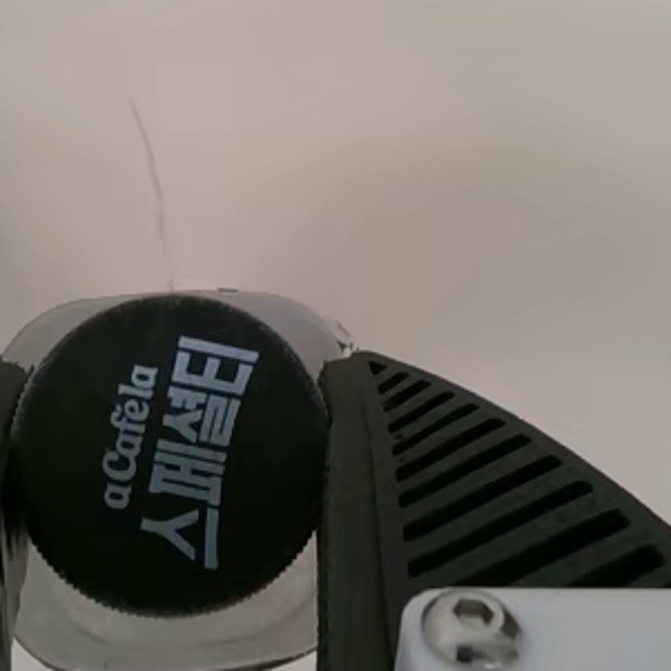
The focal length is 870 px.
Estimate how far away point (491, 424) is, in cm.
10.4
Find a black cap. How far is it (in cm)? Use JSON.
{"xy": [172, 422], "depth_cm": 10.3}
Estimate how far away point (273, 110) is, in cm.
38.1
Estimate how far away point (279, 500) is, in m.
0.102
